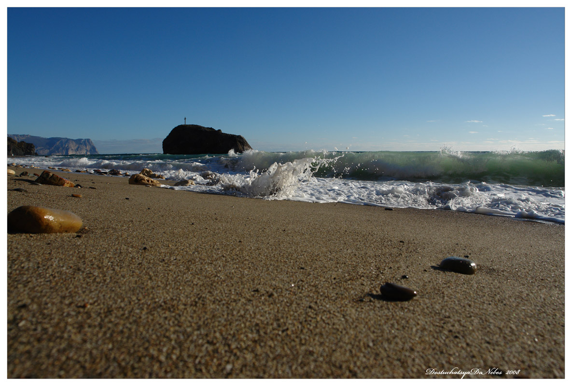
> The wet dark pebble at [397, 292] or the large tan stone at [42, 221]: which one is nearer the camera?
wet dark pebble
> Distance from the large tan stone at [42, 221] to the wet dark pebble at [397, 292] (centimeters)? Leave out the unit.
46.9
